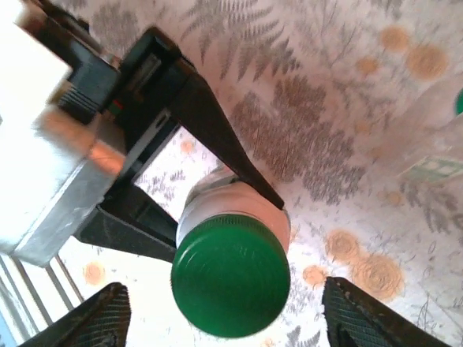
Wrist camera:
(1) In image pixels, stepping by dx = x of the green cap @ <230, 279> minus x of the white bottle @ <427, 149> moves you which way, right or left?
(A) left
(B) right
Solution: (A) left
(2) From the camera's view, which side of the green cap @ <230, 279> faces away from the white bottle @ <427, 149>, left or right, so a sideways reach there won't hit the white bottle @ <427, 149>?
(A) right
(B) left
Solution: (B) left
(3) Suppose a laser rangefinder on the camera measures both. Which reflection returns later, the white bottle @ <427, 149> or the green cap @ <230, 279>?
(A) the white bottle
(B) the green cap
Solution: (A) the white bottle
